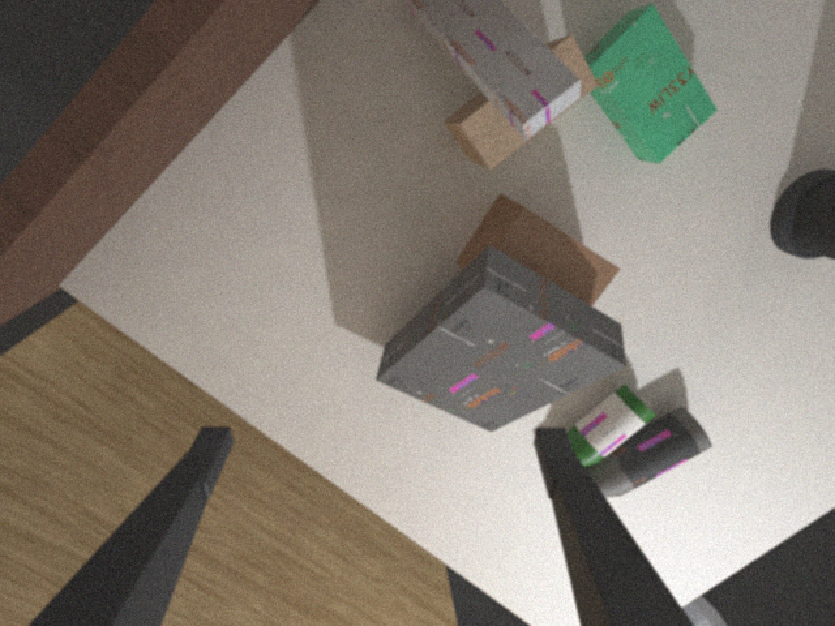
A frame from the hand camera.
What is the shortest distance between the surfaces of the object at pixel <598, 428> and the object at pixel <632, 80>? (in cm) 24.1 cm
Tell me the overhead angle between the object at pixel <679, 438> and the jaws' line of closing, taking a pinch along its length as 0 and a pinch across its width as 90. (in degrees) 32 degrees
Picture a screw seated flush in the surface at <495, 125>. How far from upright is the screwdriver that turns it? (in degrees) 0 degrees
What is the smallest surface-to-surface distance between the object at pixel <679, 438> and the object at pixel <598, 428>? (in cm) 0.6 cm
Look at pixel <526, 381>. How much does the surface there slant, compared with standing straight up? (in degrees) 58 degrees
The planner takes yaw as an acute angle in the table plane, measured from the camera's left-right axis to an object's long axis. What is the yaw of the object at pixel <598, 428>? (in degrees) 45 degrees
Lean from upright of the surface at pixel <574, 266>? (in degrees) 90 degrees
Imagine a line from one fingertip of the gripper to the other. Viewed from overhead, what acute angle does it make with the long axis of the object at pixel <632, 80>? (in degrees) 45 degrees
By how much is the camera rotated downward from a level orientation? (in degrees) 66 degrees
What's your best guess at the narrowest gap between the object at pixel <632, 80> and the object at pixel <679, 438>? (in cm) 29.2 cm
